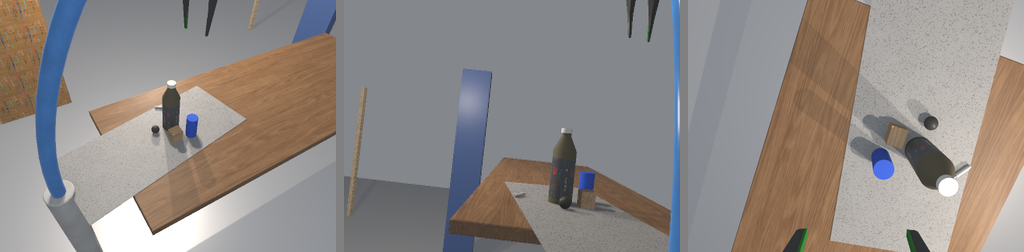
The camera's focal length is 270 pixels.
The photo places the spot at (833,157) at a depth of 23.7 inches.
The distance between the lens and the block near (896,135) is 21.5 inches.
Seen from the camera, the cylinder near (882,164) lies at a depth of 20.2 inches.
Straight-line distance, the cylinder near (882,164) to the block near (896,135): 2.7 inches.
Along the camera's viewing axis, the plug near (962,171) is 23.4 inches out.
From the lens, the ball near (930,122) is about 21.8 inches away.
